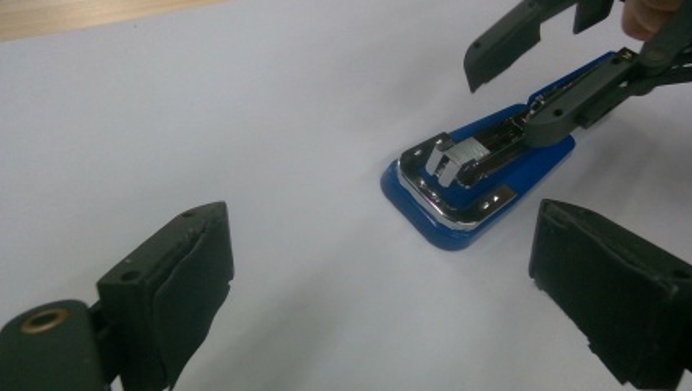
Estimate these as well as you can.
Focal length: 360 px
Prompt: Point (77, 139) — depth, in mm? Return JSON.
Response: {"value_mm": 180}

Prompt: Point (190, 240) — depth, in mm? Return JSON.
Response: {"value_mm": 75}

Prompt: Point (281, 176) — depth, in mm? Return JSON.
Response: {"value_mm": 186}

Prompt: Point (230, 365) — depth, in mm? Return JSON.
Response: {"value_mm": 129}

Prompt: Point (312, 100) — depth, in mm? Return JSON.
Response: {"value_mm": 228}

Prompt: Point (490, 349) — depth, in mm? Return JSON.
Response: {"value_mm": 147}

